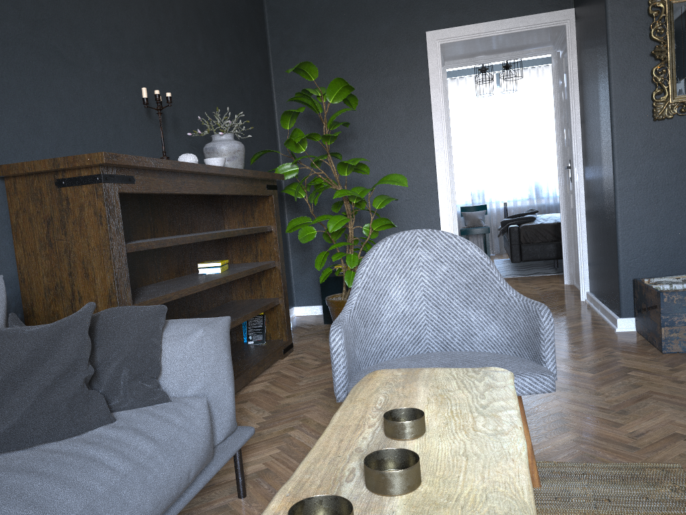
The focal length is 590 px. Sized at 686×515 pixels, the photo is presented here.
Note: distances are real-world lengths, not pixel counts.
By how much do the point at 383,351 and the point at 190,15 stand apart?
284 centimetres

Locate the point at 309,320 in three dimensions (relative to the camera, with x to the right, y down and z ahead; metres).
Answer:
(-0.28, 0.46, 5.03)

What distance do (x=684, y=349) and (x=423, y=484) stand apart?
2883mm

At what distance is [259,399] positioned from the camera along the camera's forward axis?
2961 mm

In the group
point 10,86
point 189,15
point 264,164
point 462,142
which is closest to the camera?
point 10,86

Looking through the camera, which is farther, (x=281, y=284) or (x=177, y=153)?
(x=281, y=284)

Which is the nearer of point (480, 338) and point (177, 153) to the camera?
point (480, 338)

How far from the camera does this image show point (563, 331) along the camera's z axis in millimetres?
3810

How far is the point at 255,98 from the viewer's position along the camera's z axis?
4.78m

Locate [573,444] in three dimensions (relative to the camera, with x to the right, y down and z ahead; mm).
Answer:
(819, 629, 2109)

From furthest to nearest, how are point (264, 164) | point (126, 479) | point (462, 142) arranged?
1. point (462, 142)
2. point (264, 164)
3. point (126, 479)

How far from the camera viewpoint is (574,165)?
4.70m

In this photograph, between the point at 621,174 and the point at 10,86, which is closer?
the point at 10,86

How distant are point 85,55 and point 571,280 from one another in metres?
4.61

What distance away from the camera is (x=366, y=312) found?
1.87 meters

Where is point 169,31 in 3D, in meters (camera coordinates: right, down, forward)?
(-1.02, -1.38, 3.48)

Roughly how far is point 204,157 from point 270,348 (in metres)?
1.22

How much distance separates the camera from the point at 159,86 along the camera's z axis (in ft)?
10.9

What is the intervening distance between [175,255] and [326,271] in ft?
3.75

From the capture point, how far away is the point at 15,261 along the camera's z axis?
222cm

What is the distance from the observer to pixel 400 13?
489 centimetres

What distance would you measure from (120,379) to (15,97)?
1346 mm

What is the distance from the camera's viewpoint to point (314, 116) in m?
5.14
